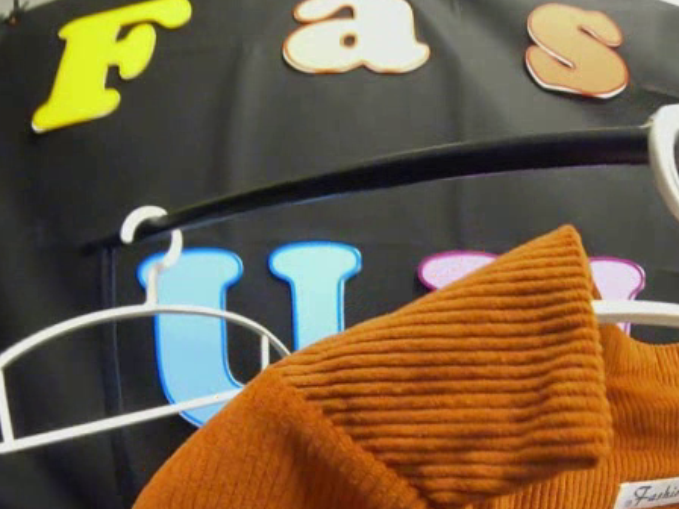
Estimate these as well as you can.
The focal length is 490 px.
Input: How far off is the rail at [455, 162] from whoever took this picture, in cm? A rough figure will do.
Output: 22
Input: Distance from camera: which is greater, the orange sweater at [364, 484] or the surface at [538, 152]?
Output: surface at [538, 152]
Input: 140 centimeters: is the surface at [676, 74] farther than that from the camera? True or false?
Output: false
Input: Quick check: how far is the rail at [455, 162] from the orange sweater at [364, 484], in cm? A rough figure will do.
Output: 17
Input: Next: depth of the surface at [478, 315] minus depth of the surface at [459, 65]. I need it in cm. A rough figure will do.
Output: -64
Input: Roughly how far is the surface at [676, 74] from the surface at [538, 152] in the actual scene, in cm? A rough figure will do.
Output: 85
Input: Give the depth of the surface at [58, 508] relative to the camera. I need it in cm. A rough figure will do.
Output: 66
